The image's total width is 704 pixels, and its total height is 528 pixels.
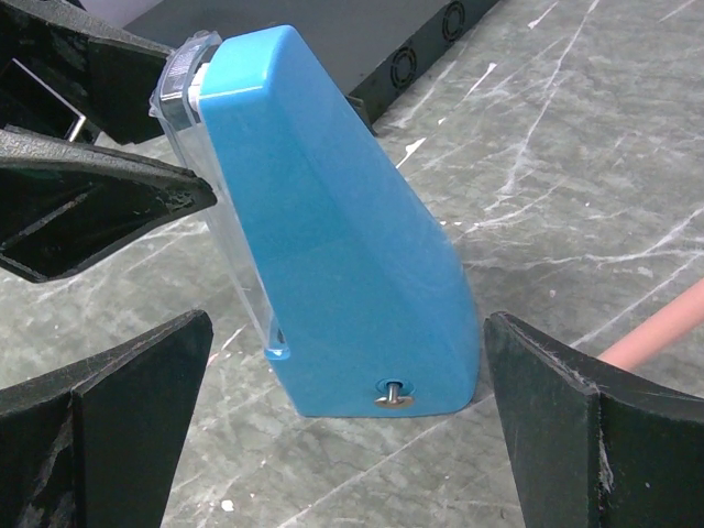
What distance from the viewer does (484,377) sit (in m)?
0.269

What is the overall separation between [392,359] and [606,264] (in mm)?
156

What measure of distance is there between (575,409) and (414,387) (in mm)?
161

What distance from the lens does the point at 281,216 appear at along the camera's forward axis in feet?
0.556

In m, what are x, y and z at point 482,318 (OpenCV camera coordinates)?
(0.080, 0.033, 0.290)

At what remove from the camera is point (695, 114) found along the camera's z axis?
0.334 m

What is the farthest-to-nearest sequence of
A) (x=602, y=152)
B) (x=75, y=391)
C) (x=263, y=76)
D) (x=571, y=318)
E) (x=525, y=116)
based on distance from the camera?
(x=525, y=116)
(x=602, y=152)
(x=571, y=318)
(x=263, y=76)
(x=75, y=391)

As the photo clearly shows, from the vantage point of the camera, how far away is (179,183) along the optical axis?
6.23 inches

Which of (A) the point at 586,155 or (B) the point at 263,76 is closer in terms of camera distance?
(B) the point at 263,76

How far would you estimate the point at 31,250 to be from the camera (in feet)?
0.588

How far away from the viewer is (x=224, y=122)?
0.145 metres

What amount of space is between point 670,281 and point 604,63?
0.223 metres

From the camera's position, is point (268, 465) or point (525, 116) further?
point (525, 116)

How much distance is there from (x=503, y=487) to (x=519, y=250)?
5.80 inches

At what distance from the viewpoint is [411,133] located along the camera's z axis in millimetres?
413

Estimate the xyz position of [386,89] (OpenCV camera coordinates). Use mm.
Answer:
(32, -159, 432)

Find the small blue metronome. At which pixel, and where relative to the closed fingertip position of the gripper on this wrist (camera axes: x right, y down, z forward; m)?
(352, 243), offset (0.002, -0.026, 0.027)

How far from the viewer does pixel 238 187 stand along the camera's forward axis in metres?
0.163
